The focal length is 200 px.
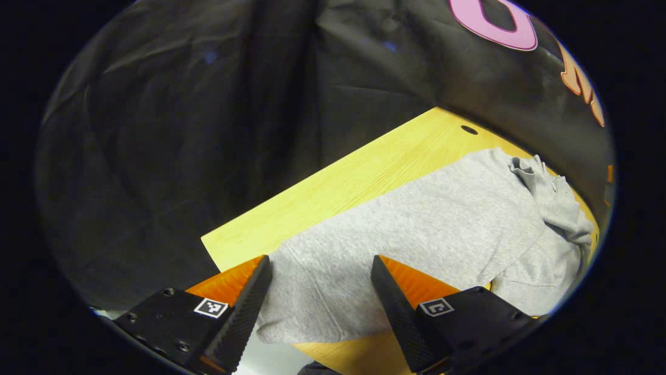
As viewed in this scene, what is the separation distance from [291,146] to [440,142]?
468 millimetres

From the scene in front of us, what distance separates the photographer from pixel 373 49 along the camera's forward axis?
1.500 ft

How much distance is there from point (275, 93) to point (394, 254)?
19.73 inches

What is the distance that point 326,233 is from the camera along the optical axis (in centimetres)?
18.0

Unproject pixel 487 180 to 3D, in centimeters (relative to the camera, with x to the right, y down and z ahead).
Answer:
(26.4, -1.0, 25.6)

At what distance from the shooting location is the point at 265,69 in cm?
37.2

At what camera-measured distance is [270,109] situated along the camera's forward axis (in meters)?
0.469

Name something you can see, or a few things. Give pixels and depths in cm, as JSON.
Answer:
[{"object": "sweatshirt", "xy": [419, 224], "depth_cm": 19.3}]

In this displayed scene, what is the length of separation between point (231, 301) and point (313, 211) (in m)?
0.139

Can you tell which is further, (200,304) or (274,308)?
(274,308)

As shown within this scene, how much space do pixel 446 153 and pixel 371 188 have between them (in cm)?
19.6

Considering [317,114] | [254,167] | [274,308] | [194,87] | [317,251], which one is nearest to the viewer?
[274,308]

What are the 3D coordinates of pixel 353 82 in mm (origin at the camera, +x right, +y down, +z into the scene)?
(73, -397, 564)

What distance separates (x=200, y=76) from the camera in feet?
0.845

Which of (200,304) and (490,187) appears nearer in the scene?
(200,304)

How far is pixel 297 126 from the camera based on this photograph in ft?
2.072

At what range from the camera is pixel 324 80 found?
1.898 ft

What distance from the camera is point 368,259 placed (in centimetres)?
16.0
